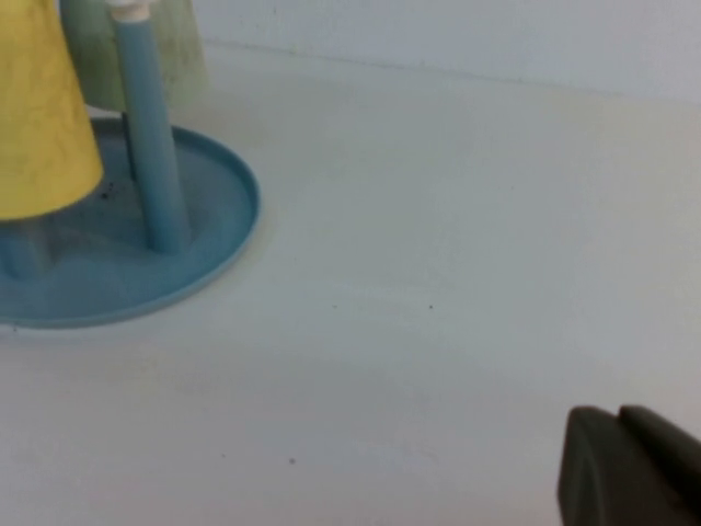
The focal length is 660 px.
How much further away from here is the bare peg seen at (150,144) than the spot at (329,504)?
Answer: 0.062 m
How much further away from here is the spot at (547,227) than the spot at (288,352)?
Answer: 0.089 m
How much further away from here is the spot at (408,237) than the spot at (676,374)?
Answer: 0.064 m
